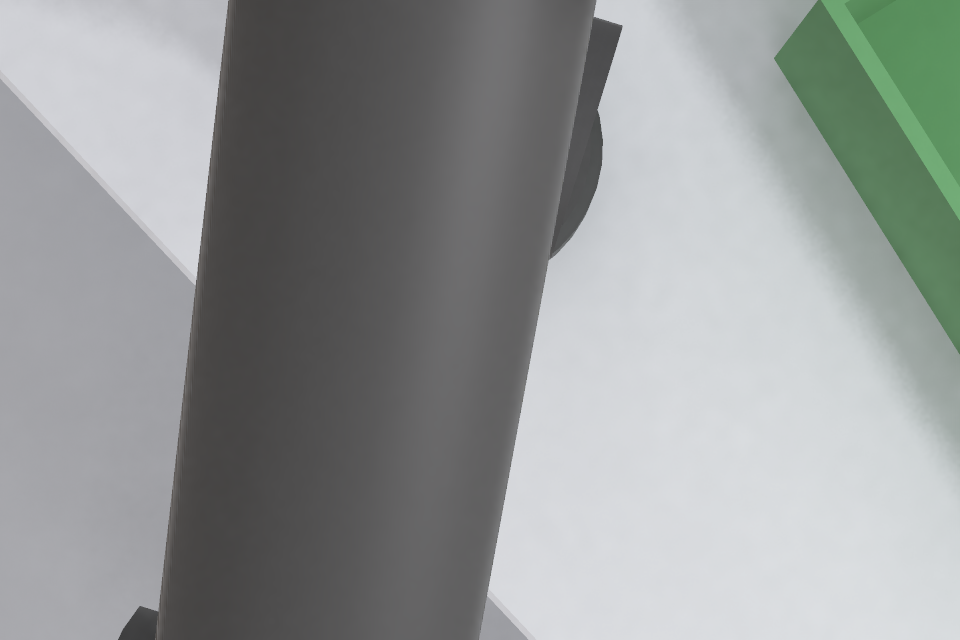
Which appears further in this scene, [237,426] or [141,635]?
[141,635]

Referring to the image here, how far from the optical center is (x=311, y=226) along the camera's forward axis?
372 mm

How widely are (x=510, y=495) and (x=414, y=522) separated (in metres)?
0.480

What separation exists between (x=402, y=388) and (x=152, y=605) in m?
1.298

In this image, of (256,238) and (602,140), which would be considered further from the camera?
(602,140)

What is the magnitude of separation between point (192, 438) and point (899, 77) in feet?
1.699

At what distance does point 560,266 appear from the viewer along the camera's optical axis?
2.881 feet

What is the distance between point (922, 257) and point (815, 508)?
9.3 cm

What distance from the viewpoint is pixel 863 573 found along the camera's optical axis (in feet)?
2.865

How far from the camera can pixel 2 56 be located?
0.881 meters

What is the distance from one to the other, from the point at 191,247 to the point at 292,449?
0.497 metres

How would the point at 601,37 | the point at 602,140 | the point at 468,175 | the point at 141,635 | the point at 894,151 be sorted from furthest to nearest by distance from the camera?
the point at 602,140, the point at 894,151, the point at 601,37, the point at 141,635, the point at 468,175

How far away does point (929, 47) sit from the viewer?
2.881 ft

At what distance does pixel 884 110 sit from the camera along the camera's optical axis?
76.7cm

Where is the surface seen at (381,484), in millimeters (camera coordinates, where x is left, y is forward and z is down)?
(14, 390, 24)

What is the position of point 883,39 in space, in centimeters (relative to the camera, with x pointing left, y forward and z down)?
(-13.3, 87.8, -9.3)

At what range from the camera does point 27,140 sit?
1669mm

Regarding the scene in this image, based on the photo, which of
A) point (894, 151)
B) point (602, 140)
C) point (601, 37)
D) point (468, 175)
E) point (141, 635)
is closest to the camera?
point (468, 175)

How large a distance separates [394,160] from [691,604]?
0.527 meters

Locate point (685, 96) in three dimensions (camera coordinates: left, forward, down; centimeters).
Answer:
(-6.8, 88.1, -7.4)

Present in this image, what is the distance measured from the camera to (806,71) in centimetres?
84.2

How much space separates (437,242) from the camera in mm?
372

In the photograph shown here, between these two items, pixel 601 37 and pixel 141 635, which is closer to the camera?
pixel 141 635
